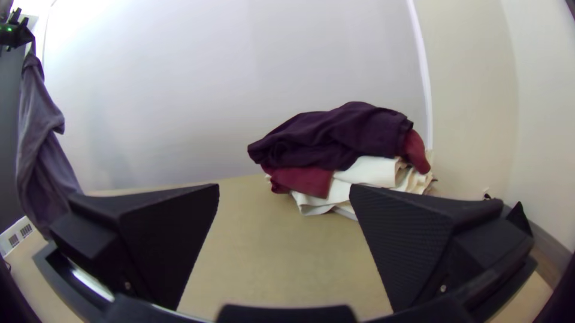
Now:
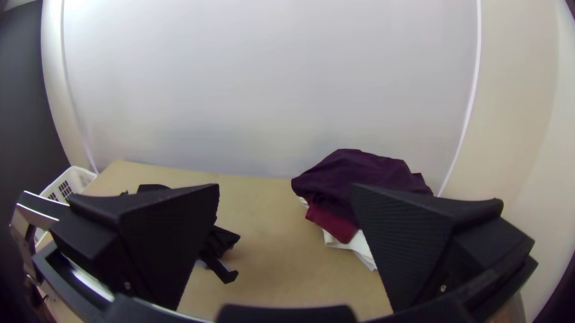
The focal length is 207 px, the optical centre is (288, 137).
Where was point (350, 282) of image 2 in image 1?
[345, 245]
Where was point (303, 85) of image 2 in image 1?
[256, 77]
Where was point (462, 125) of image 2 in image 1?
[428, 89]
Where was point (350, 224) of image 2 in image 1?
[322, 171]
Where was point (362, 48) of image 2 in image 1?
[305, 33]
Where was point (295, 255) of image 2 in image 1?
[265, 231]
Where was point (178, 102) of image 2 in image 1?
[144, 118]
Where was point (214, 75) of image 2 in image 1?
[175, 84]
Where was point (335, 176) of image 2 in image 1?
[293, 127]
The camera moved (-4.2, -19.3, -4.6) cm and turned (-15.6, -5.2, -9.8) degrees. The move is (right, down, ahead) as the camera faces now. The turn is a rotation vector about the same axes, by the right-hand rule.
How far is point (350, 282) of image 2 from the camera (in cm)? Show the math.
Match in image 1: (345, 245)
Lens distortion: too large to triangulate
Depth by eye ≈ 31.5 cm
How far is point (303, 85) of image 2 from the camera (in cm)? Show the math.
Match in image 1: (256, 77)
Lens distortion: small
Without the rotation = (256, 77) rotated by (15.6, 5.2, 9.8) degrees = (289, 6)
Disparity in y = 6 − 85 = -79 px
Pixels from centre = 6 − 137 = -131 px
Depth = (focal length × move down − pixels from centre × move ahead) ÷ disparity = (207 × (-19.3) − (-131) × (-4.6)) ÷ (-79) = (-3995.1 − 602.6) ÷ (-79) = -4597.7 ÷ (-79) = 58.2 cm
